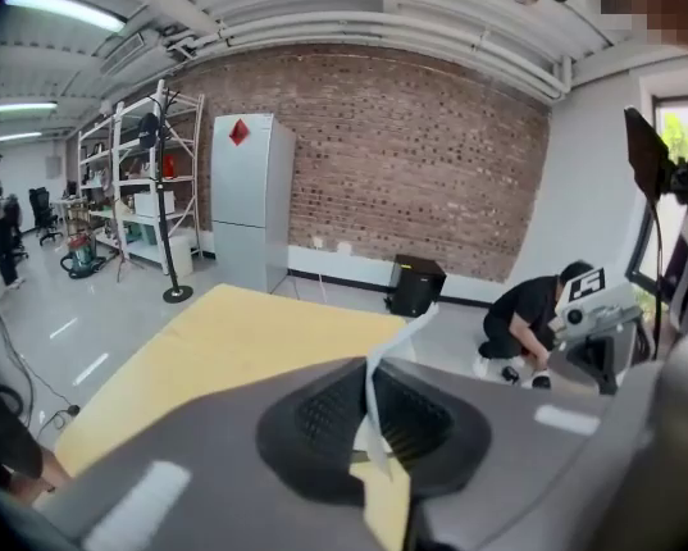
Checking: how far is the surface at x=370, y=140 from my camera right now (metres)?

1.47

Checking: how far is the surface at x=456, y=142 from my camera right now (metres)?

1.33

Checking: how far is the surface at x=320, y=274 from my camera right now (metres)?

2.12

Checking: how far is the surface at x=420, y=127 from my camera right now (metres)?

1.34

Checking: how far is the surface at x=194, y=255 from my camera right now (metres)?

2.21

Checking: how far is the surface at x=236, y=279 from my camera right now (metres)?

1.64

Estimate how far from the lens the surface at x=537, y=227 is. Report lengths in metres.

1.37

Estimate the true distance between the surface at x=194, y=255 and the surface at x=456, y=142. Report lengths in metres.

3.25

